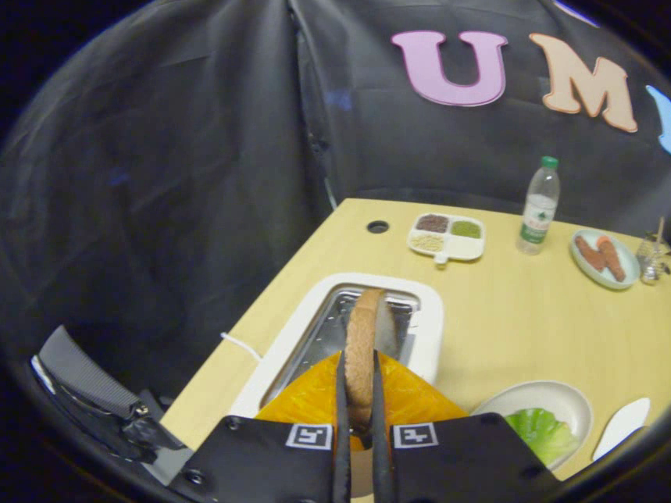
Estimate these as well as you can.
Who is nearer to the camera, the surface at (x=516, y=137) or the surface at (x=364, y=129)? -> surface at (x=516, y=137)
How much farther than the surface at (x=173, y=311) is the surface at (x=294, y=194) from the camera (mm)? Leave out the unit. -> 162
What's the depth to the surface at (x=476, y=400) (mm)? Leave out the unit. -> 237
distance from camera to the surface at (x=251, y=108) (mm)? Leave out the unit. -> 549
Range to the surface at (x=251, y=140) (mm)? Leave out the unit. -> 594
What's the distance between the surface at (x=294, y=194) and the surface at (x=173, y=311) (mm)? Leave out the unit. -> 524
